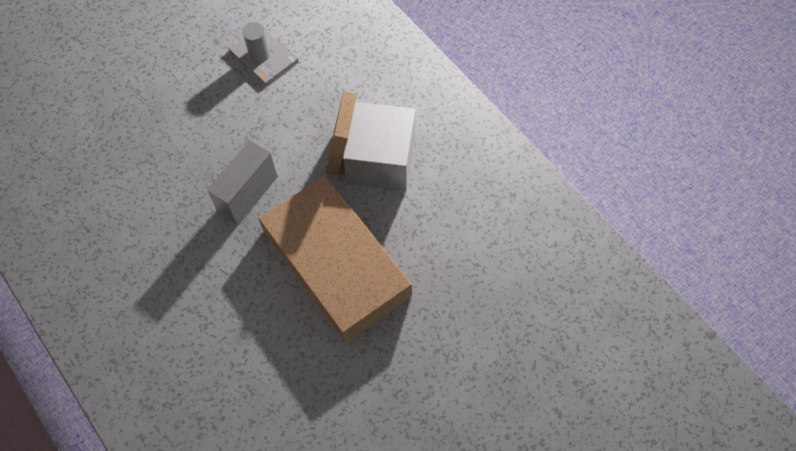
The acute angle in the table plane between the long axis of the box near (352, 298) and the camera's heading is 35°.
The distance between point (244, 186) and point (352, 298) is 7 in.
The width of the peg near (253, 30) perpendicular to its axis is 1 in.
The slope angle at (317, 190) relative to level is 0°.
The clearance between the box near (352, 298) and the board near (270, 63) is 6 in.
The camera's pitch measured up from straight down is 25°.
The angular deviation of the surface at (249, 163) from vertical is 90°.
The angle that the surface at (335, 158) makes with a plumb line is 0°.
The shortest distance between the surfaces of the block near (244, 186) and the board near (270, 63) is 4 in.
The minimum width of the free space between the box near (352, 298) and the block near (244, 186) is 1 in.
